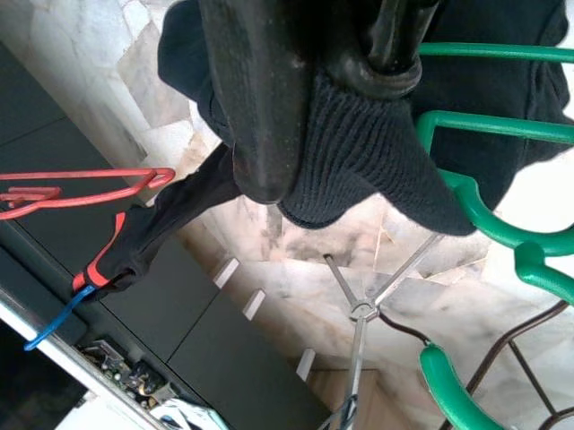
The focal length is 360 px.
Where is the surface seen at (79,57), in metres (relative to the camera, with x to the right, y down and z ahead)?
(-0.678, -0.534, 1.158)

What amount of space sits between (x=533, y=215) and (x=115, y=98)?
1.296 meters

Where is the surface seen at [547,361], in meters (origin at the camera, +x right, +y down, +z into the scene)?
(0.826, 0.445, 1.134)

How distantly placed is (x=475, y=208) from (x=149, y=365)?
111.1cm

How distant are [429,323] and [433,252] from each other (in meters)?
0.326

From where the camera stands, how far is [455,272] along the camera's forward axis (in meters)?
1.077

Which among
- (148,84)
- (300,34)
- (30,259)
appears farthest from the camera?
(148,84)

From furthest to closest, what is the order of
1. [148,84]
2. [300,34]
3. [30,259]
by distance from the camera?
[148,84]
[30,259]
[300,34]

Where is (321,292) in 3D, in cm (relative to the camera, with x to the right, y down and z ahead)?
(13.0, 27.1, 137.7)

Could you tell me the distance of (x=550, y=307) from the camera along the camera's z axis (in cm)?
101.6

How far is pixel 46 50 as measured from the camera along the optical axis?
1.195 meters

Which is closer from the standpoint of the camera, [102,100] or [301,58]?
[301,58]

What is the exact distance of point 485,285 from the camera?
1.059 metres

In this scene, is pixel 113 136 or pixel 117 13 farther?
pixel 113 136

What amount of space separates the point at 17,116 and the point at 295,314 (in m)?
1.173

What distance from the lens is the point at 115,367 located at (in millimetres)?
1150

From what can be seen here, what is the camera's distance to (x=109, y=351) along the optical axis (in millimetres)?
1065

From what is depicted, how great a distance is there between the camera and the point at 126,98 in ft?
3.877

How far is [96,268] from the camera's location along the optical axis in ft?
1.342

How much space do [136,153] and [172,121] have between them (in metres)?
0.256

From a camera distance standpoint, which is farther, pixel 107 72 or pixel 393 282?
pixel 107 72

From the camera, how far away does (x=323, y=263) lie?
4.204ft

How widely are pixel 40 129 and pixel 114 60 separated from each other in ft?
1.028
